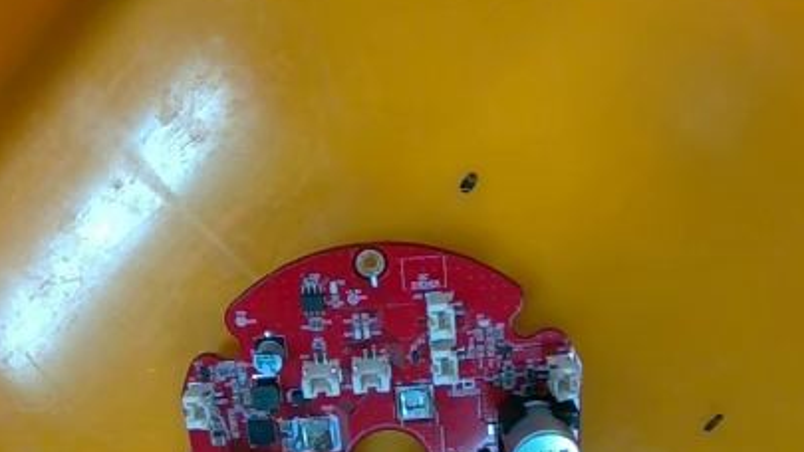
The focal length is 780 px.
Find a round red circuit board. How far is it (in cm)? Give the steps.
Position in the image: (382, 413)
Opposite edges: (181, 400), (581, 429)
Size in the image = √((581 - 181)² + (429 - 400)²) = 401 px
Actual size ≈ 8.9 cm
Depth = focal length · actual size / size in the image = 780 · 8.9 / 401 = 17.3 cm
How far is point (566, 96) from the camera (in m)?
0.174
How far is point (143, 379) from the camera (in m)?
0.186
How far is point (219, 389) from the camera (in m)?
0.178
